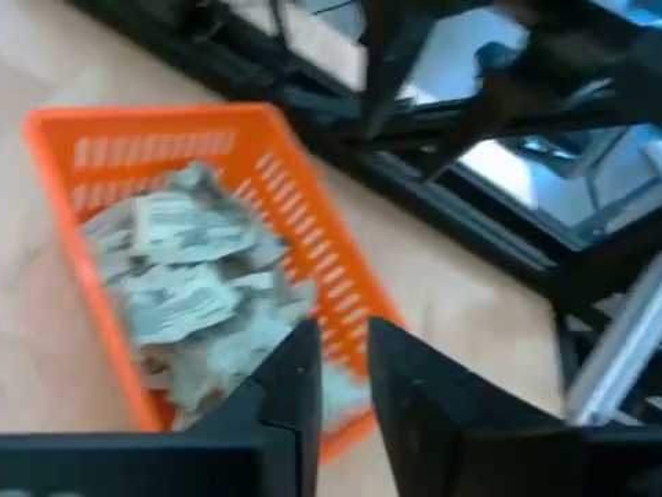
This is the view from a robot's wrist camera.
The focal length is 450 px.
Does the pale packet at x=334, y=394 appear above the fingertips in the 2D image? Nope
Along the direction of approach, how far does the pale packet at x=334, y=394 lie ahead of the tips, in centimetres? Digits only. 5.3
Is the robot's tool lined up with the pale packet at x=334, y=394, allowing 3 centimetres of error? Nope
